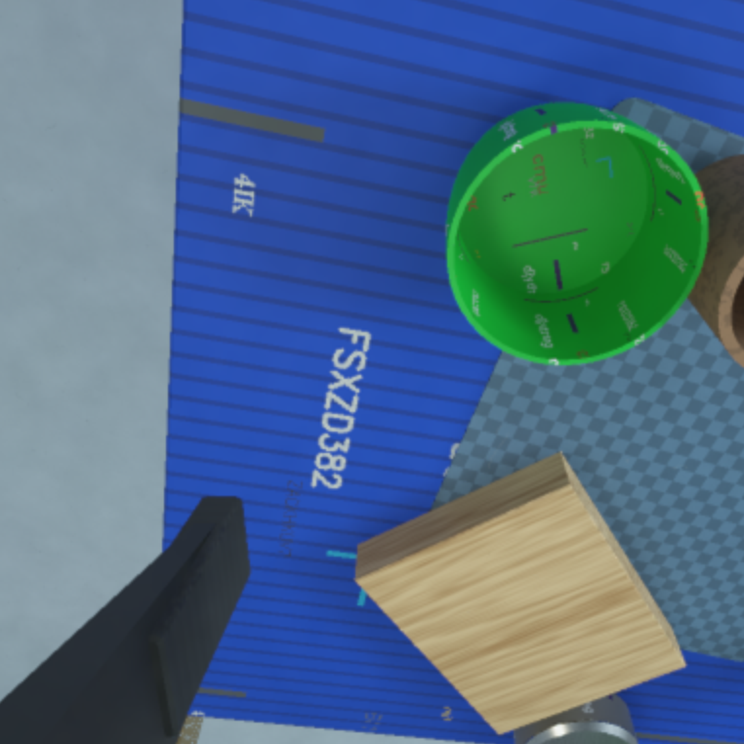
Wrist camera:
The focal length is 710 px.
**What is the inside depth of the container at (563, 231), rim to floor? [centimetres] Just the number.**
5.4

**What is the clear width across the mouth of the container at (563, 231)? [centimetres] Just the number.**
9.3

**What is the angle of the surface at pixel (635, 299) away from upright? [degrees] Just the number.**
4

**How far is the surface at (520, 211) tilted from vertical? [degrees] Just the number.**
90

